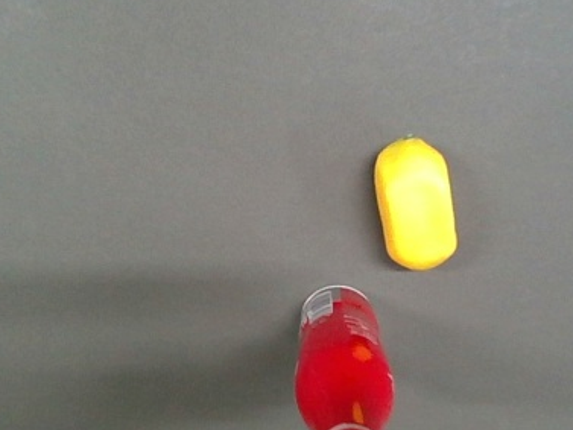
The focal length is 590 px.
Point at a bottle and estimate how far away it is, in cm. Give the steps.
Position in the image: (344, 382)
Edge pixels: (297, 396), (392, 396)
Size in the image = 392 − 297 = 95 px
Physical size ≈ 4.7 cm
Depth = focal length × physical size ÷ size in the image = 590 × 4.7 ÷ 95 = 29.2 cm
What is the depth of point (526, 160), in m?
0.384
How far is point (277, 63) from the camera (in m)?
0.365
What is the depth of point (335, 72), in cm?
36.7
